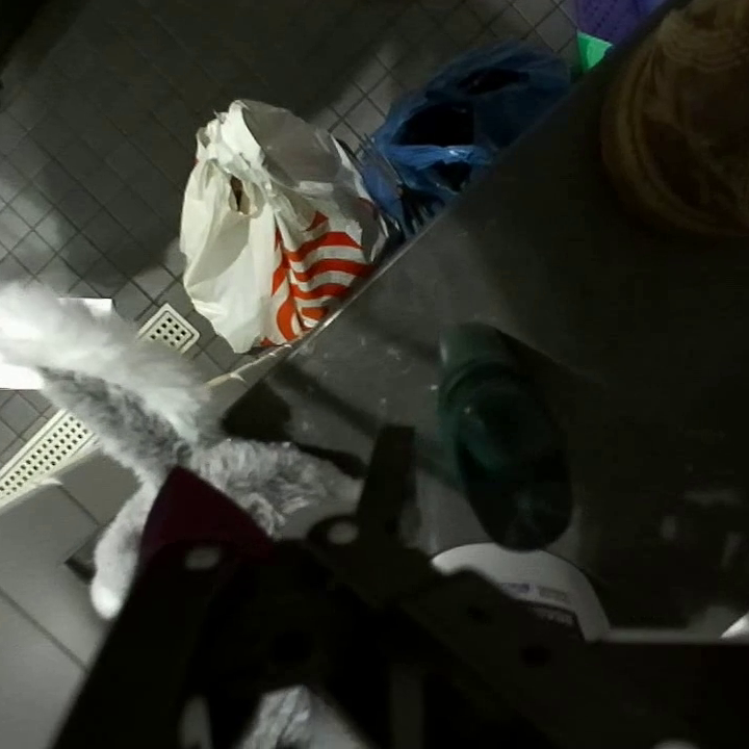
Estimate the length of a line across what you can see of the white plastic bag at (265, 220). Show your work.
Actual span ≈ 30.0 cm
Edge pixels: (187, 291), (343, 150)
Apparent span = sqrt((343 - 187)^2 + (291 - 150)^2) = 210 px
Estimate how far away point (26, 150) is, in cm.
110.6
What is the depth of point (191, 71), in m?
1.113
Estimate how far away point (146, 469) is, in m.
0.250
